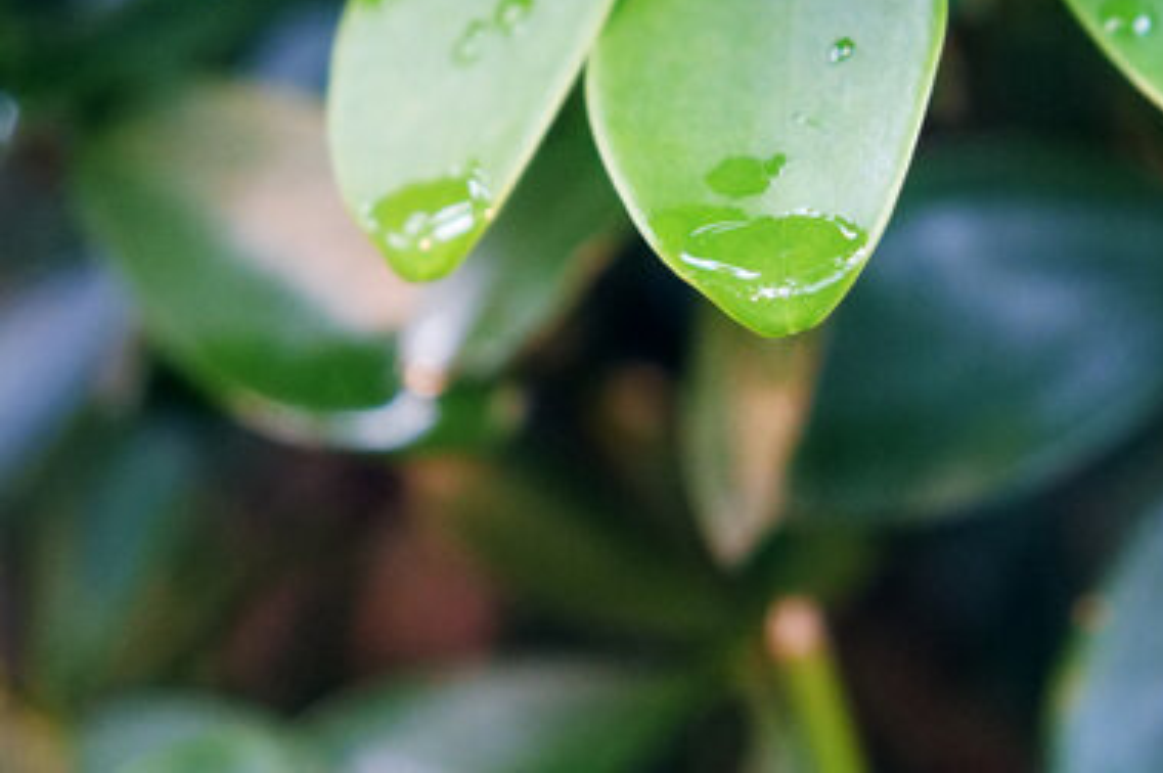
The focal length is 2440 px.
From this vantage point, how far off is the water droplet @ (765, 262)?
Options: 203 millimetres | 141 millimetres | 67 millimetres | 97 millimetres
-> 203 millimetres
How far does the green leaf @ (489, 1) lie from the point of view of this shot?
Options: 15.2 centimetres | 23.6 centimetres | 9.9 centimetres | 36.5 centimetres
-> 23.6 centimetres
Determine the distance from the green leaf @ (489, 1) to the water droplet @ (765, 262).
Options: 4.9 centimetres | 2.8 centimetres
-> 4.9 centimetres
